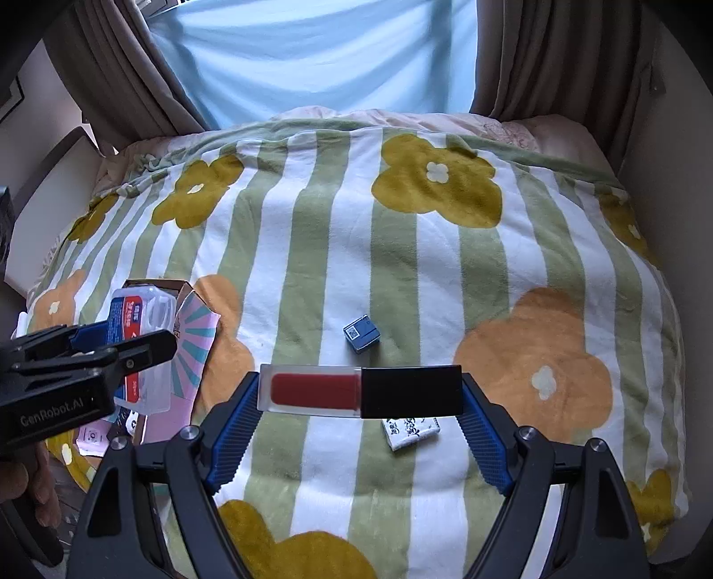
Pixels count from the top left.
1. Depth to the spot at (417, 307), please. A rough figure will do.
0.37 meters.
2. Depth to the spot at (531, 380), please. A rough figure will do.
0.30 meters.
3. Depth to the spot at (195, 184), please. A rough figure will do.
0.55 meters.
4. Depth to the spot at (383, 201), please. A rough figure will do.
0.42 meters.
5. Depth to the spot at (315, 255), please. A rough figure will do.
0.42 meters.
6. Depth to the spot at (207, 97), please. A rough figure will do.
0.69 meters.
